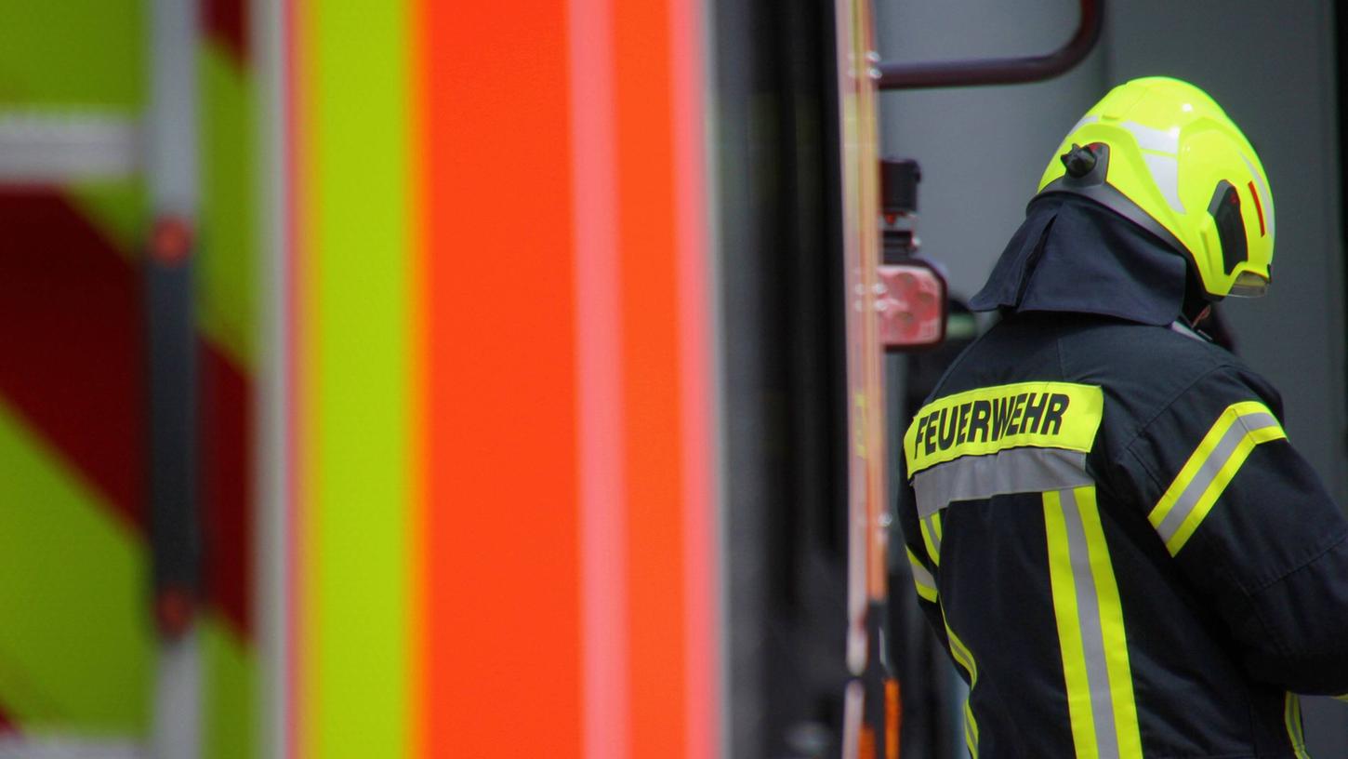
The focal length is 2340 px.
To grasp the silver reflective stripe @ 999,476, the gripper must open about 0.05 m.
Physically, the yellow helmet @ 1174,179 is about 0.30 m in length.
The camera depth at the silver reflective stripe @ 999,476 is 2.85 m.
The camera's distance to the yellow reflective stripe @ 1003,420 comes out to 2.87 m.
